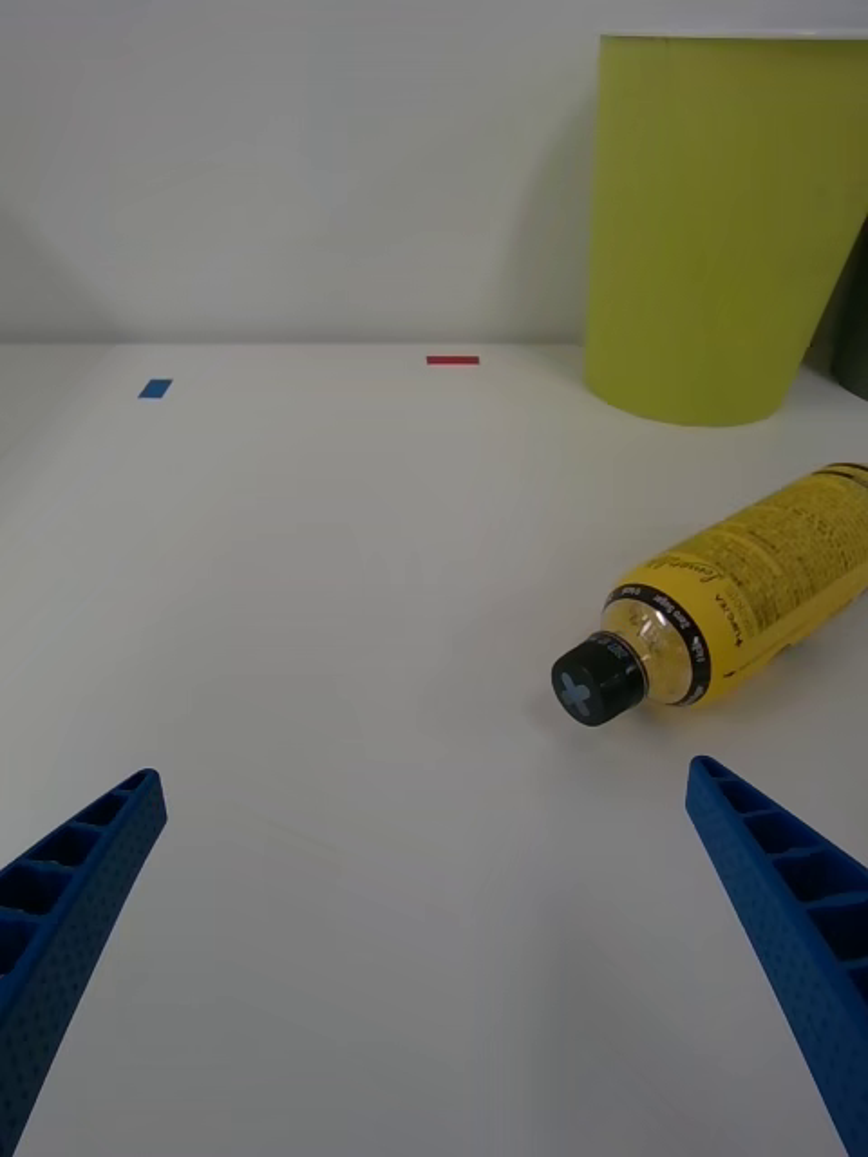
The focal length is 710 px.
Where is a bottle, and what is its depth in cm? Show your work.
Pixel: (704, 617)
Opposite edges: (689, 540), (758, 667)
Size in pixels = sqrt((758 - 689)^2 + (667 - 540)^2) = 145 px
Physical size: about 5.8 cm
Depth = focal length * physical size / size in pixels = 710 * 5.8 / 145 = 28.4 cm
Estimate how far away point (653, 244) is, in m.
0.46
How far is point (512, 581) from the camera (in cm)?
37.6
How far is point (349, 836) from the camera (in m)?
0.26
